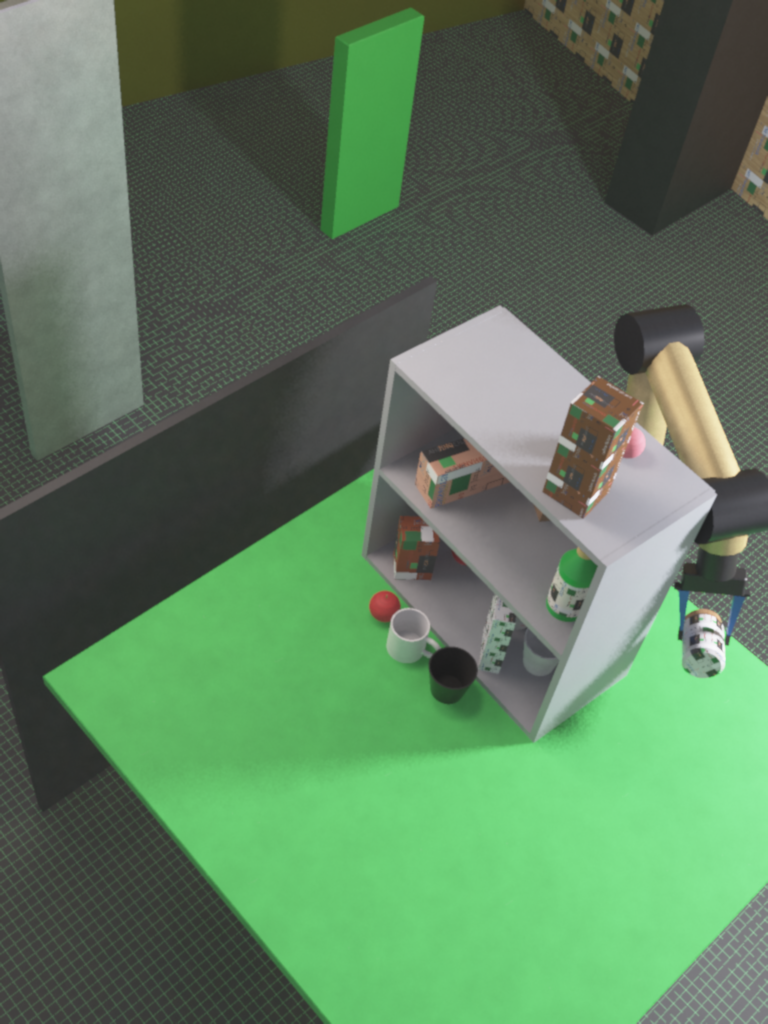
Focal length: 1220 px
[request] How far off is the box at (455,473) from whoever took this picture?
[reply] about 2.10 metres
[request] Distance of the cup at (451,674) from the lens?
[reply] about 2.26 metres
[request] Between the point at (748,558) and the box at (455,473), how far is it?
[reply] about 1.75 metres
